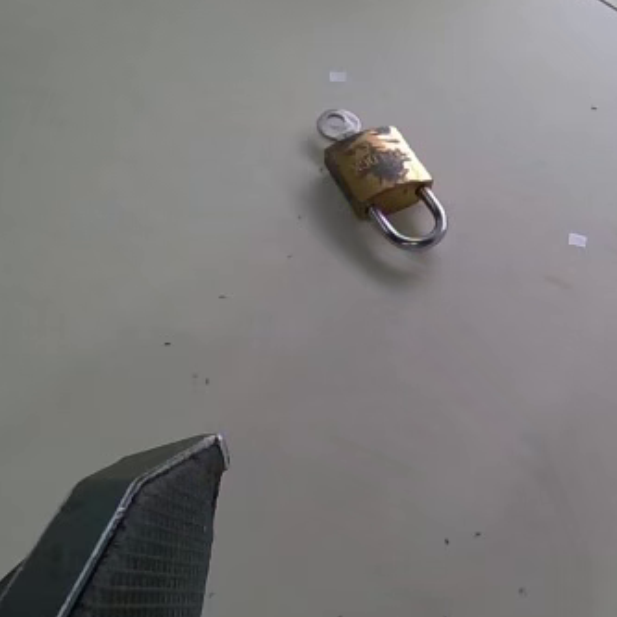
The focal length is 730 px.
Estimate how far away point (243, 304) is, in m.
0.177
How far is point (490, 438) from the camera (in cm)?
16.6
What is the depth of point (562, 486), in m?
0.160
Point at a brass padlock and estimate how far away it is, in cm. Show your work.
Position in the image: (375, 167)
Edge pixels: (349, 199), (413, 156)
Size in pixels = √((413 - 349)² + (199 - 156)²) = 77 px
True size ≈ 2.1 cm
Depth = focal length · true size / size in pixels = 730 · 2.1 / 77 = 19.9 cm
